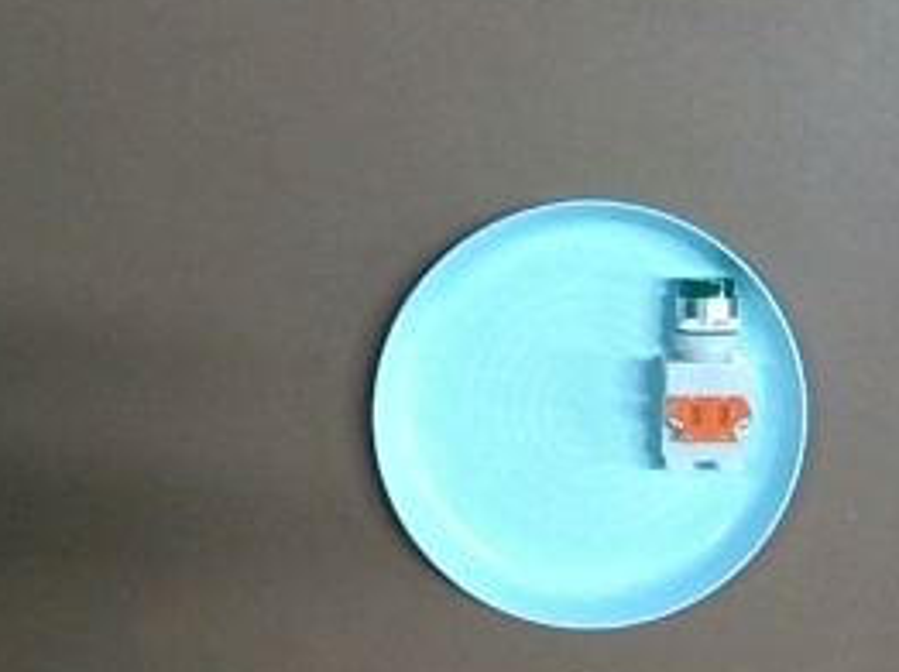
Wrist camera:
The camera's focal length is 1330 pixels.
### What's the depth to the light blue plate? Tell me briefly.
57.6 centimetres or so.

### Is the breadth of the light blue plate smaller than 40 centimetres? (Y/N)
Y.

